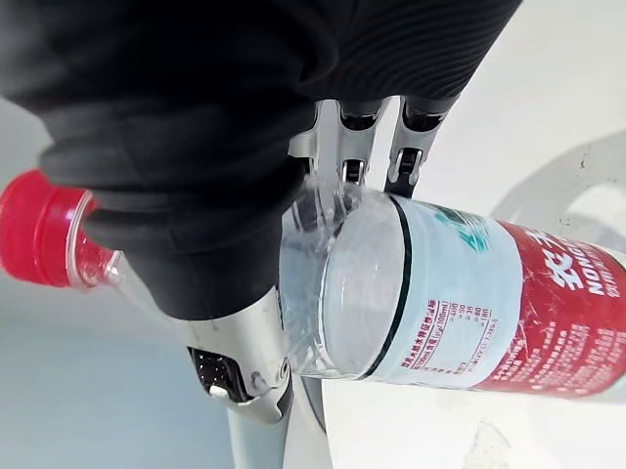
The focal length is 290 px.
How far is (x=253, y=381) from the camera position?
8.2 centimetres

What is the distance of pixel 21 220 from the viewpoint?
0.08m

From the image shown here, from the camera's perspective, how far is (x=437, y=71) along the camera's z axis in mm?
74

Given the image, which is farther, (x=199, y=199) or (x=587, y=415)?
(x=587, y=415)

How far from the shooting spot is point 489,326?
0.302 ft

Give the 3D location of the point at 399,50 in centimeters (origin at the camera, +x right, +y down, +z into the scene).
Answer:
(2.0, -4.2, 6.4)

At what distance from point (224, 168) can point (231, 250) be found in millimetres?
17

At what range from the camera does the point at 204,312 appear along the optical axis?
0.07 meters

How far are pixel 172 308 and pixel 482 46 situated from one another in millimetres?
93

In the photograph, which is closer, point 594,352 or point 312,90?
point 312,90

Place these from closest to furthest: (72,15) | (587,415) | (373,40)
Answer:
1. (72,15)
2. (373,40)
3. (587,415)

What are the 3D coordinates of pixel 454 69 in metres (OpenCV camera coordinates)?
(0.038, -0.045, 0.075)

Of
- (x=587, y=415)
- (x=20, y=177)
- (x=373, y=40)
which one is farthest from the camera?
(x=587, y=415)

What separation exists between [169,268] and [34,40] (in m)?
0.04

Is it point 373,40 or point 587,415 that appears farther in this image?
point 587,415

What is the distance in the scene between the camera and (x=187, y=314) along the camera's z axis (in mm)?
66

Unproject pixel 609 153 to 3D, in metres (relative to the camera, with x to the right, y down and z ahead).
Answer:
(0.170, -0.051, 0.162)

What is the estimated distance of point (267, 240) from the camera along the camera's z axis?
0.06m

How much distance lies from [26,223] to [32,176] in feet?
0.05

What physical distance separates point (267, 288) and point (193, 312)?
1.7 centimetres

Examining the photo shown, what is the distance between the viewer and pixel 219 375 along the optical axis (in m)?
0.08

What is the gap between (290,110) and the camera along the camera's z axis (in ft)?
0.17
